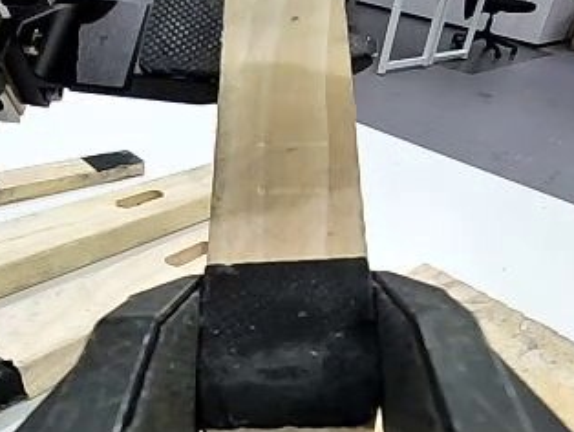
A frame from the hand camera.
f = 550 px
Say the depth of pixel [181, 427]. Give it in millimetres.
~76 mm.

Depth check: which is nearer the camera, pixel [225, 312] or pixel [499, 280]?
Pixel [225, 312].

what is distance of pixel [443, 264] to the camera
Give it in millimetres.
~350 mm.

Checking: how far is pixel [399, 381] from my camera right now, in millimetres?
~77 mm.

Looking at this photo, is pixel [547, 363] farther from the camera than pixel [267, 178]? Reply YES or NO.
YES.

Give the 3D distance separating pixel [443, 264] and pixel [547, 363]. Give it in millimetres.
~117 mm.

